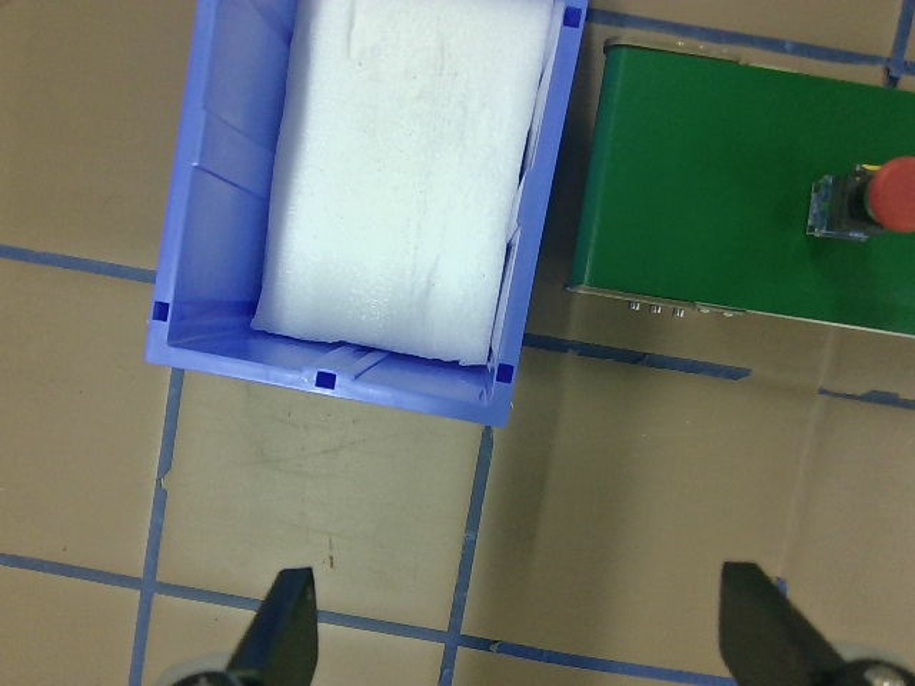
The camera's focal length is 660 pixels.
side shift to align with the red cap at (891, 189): 21.0 cm to the right
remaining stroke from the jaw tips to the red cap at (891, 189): 19.3 cm
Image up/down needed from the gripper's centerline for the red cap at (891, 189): Up
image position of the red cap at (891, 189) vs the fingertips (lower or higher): Higher
